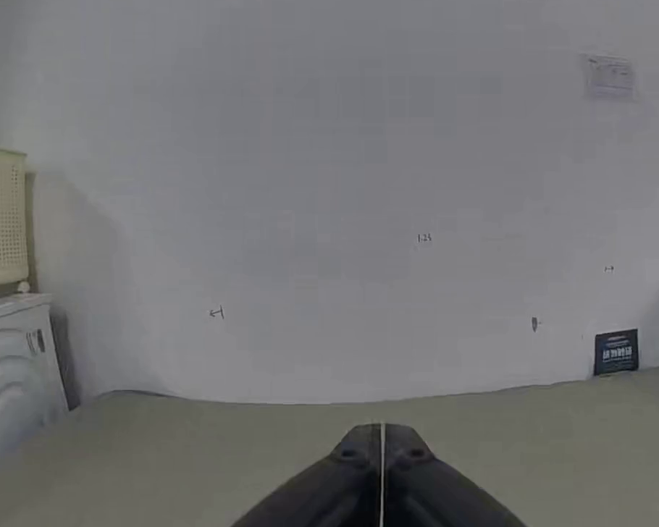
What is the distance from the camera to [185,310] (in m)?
1.26

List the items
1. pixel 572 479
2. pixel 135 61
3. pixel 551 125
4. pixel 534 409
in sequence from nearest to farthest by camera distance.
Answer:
pixel 572 479 → pixel 534 409 → pixel 551 125 → pixel 135 61

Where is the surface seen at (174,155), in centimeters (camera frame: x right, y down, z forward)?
(-50.0, -34.0, 123.7)

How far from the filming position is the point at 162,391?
129.7cm

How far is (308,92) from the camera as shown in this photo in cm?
117.2

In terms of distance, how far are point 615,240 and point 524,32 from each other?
73.2 centimetres

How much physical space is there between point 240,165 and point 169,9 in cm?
65.9

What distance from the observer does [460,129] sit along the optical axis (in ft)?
3.68

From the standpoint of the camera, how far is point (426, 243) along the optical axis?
3.806 feet

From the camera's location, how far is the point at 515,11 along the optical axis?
1.06 meters

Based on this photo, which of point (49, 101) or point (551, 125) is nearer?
point (551, 125)

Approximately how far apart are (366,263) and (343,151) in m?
0.34

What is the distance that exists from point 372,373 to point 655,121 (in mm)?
1272

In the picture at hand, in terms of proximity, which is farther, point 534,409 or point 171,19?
point 171,19

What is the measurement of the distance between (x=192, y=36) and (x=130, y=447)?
1.24m

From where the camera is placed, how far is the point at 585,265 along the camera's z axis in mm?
1103

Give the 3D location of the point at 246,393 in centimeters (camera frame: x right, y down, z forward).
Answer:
(-27.0, 41.0, 125.6)

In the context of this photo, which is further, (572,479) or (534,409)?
(534,409)

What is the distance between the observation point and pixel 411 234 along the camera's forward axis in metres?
1.16

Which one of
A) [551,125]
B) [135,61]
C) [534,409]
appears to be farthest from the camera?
[135,61]

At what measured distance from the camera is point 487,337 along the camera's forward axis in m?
1.16

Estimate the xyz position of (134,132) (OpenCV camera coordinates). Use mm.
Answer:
(-664, -429, 1250)

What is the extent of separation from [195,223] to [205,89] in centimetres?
42.7
